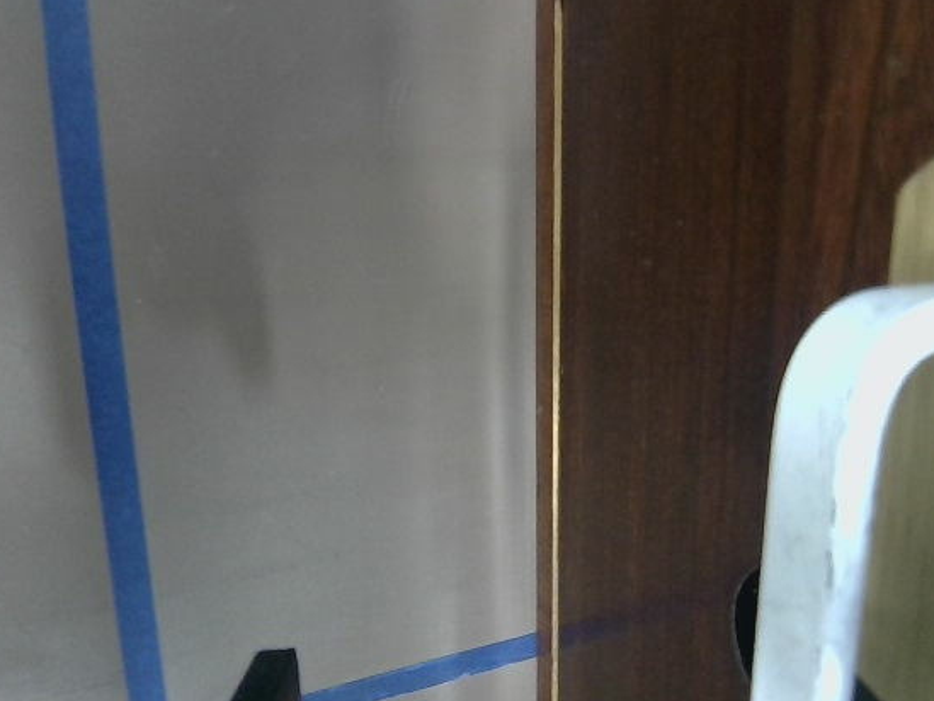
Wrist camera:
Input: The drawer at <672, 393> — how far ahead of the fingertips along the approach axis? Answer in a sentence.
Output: Along the gripper's pointing direction, the drawer at <672, 393> lies ahead of the fingertips by 4.8 cm.
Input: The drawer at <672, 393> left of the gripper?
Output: no
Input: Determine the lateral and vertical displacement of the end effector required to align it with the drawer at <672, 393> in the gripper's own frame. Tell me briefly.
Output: The gripper should go 3.9 cm right and 4.9 cm up.
